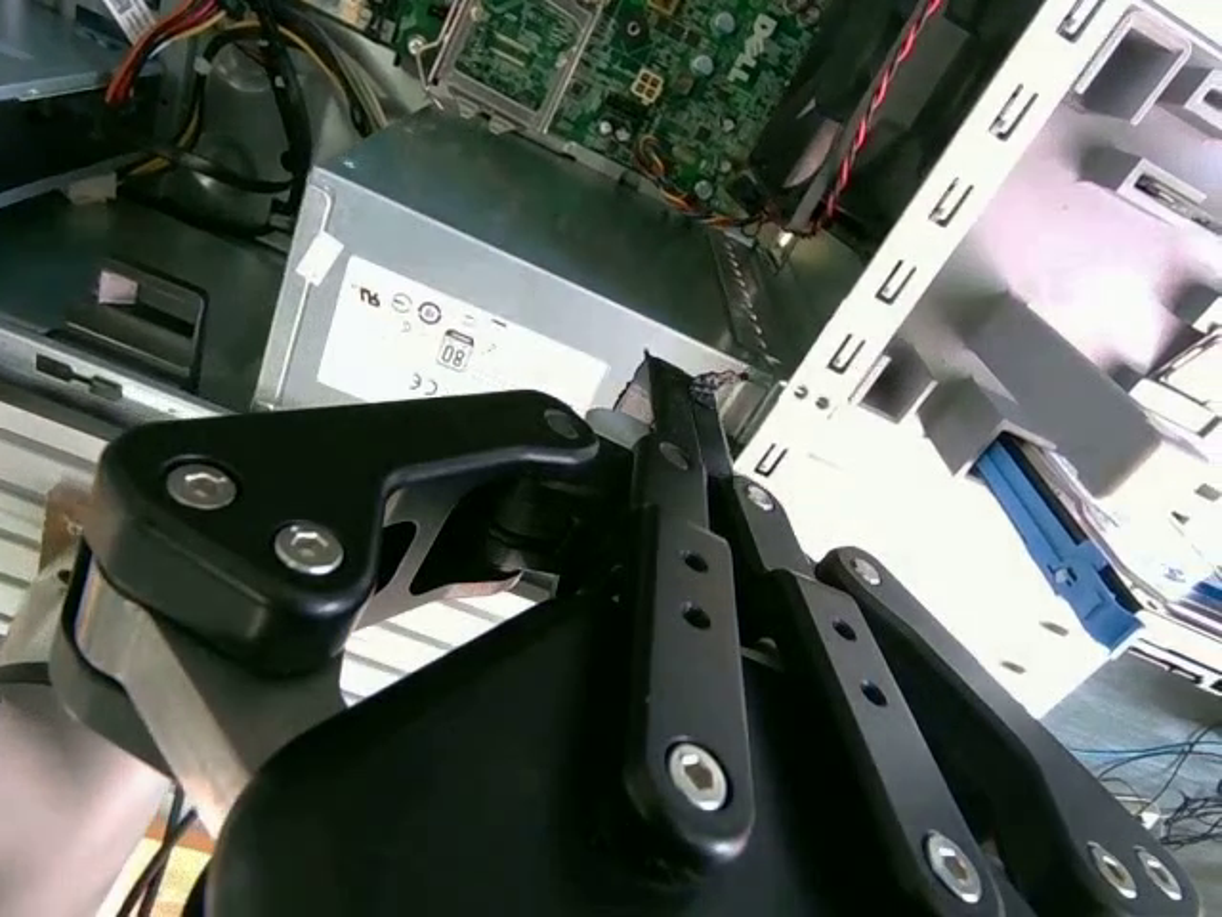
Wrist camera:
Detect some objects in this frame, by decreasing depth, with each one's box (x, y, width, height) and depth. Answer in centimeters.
1. green circuit board: [309, 0, 522, 216], 30.3 cm
2. blue plastic latch: [974, 441, 168, 210], 29.3 cm
3. silver power supply unit: [256, 113, 519, 317], 20.5 cm
4. red and black cable: [813, 0, 134, 233], 16.9 cm

